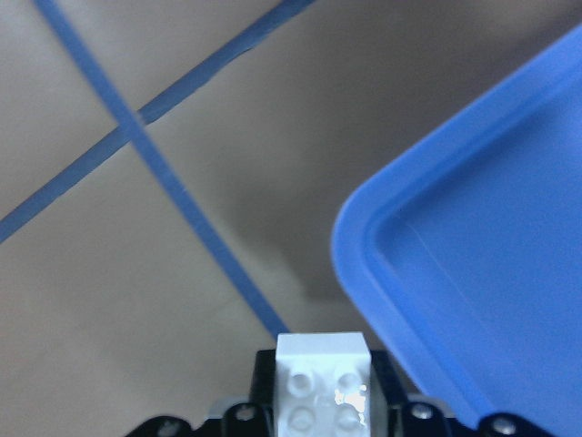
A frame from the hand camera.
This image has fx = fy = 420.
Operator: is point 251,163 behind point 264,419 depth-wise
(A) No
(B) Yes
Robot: (B) Yes
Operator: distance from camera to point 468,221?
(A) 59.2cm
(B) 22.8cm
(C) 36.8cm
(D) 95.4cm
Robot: (B) 22.8cm
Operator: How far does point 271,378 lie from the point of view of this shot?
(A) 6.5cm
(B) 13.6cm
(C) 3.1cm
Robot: (B) 13.6cm
